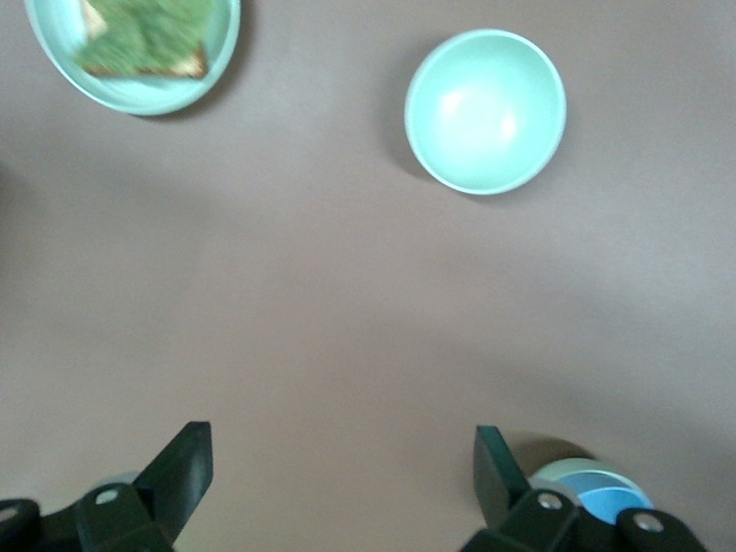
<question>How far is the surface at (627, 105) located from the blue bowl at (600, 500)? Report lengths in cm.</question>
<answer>41.3 centimeters</answer>
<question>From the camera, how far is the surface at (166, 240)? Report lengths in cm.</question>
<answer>48.4 centimeters</answer>
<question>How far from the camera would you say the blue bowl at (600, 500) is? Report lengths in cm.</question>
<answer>48.1 centimeters</answer>
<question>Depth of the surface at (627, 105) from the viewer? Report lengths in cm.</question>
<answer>42.7 centimeters</answer>
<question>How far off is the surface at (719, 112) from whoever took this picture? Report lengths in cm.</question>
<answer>42.4 centimeters</answer>
